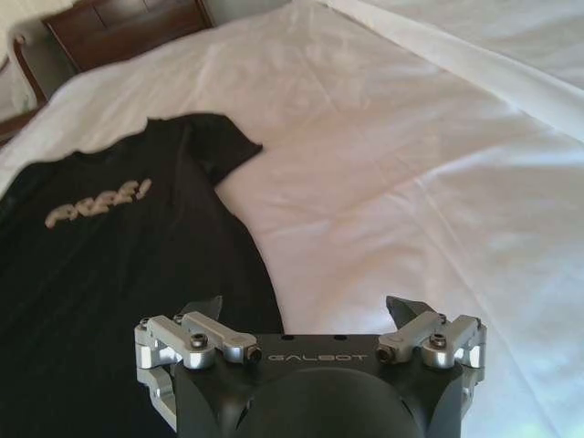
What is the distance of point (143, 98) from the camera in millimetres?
933

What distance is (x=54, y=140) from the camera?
2.893 ft

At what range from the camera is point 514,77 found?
422 mm

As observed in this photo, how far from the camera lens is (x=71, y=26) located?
2662 millimetres

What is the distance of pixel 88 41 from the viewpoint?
107.57 inches

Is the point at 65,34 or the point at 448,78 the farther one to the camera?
the point at 65,34

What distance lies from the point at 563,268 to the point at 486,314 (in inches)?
2.74

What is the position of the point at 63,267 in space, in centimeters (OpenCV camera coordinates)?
(-28.8, 5.8, 45.5)

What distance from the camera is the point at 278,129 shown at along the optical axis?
57.9 cm

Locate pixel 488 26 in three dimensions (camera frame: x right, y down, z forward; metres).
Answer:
(0.278, -0.273, 0.490)

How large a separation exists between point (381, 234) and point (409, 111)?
221mm

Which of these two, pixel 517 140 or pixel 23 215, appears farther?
pixel 23 215

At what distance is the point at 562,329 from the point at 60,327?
0.46 meters

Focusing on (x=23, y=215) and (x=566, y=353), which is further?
(x=23, y=215)

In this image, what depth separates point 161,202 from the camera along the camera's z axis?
510mm

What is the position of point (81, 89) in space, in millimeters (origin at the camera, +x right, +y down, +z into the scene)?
(-738, -476, 1266)

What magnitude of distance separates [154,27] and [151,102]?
7.617ft

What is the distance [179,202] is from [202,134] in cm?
19.9

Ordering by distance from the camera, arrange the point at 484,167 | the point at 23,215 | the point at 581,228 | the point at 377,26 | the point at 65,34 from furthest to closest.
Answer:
the point at 65,34
the point at 377,26
the point at 23,215
the point at 484,167
the point at 581,228

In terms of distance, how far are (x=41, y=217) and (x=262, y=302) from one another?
44.9cm

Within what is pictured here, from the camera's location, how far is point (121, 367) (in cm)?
32.5

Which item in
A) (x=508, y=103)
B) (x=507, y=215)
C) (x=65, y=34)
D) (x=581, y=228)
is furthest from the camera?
(x=65, y=34)

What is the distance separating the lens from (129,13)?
266.2 cm
